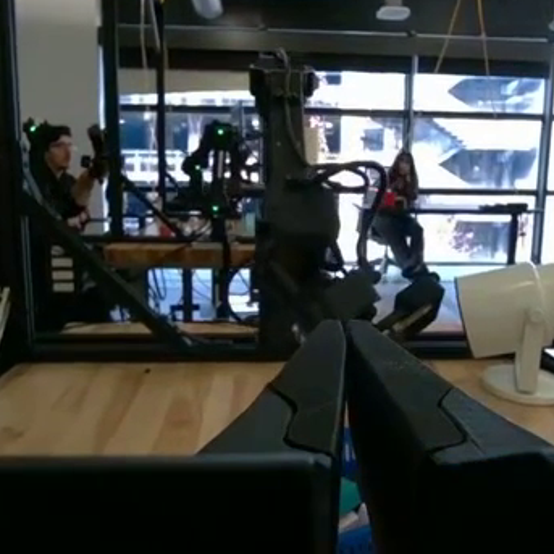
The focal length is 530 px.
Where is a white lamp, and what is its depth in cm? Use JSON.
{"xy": [527, 304], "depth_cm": 61.0}
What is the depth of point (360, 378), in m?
0.086
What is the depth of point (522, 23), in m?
4.028
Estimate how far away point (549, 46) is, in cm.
403.2
